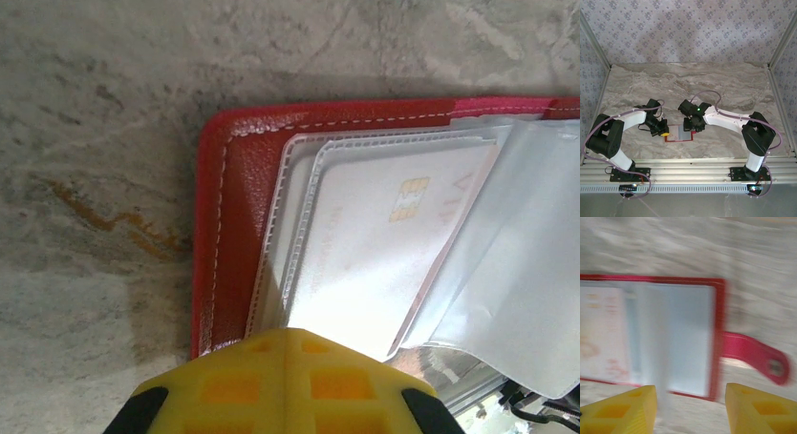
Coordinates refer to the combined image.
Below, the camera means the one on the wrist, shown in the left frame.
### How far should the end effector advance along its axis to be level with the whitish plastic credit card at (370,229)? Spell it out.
eleven millimetres

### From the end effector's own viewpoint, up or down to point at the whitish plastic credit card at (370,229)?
up

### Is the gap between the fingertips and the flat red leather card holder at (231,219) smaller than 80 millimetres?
yep

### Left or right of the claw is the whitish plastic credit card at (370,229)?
right

